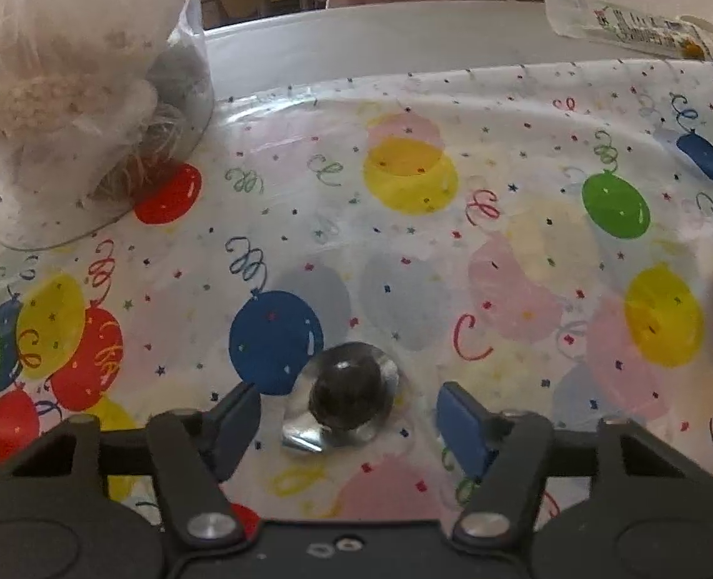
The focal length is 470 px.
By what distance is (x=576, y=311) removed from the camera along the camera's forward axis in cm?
18.0

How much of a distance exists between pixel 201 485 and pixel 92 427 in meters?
0.031

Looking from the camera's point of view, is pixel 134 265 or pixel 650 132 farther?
pixel 650 132

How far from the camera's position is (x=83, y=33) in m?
0.147

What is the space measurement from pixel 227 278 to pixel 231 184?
0.057 meters

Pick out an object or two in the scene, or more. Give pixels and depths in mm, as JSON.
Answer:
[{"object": "balloon-print cloth", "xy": [516, 245], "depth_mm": 200}, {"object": "wrapped candy", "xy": [344, 398], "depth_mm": 164}, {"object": "plastic tub", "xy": [41, 107], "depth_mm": 157}]

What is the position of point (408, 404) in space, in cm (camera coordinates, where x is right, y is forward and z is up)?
(1.9, 16.7, -4.2)

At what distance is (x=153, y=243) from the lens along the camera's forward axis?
0.213m

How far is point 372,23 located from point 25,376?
328mm

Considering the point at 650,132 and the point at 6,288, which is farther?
the point at 650,132

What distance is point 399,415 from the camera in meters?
0.165

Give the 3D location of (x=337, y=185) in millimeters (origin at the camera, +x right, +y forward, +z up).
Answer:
(-9, 223, 50)

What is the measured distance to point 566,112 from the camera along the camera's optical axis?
0.806ft

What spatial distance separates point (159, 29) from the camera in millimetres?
179

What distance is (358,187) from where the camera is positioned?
8.72 inches

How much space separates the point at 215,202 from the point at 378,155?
0.284 feet

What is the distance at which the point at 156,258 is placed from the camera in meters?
0.208

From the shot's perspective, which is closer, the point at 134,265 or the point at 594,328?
the point at 594,328
